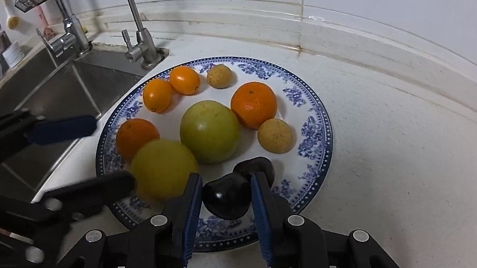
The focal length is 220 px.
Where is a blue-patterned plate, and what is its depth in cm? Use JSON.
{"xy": [301, 169], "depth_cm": 15.6}
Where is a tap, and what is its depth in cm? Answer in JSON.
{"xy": [146, 50], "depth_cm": 31.7}
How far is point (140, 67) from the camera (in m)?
0.34
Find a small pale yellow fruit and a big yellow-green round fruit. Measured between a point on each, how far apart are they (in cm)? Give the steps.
Small pale yellow fruit: at (275, 137), depth ≈ 16.6 cm
Big yellow-green round fruit: at (210, 127), depth ≈ 15.7 cm
Offset across the image ≈ 5.0 cm
Depth offset = 16.6 - 15.7 = 0.9 cm
Distance = sqrt(offset across the image^2 + depth offset^2) = sqrt(5.0^2 + 0.9^2) = 5.1 cm
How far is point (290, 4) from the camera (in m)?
0.26
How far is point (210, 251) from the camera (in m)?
0.12
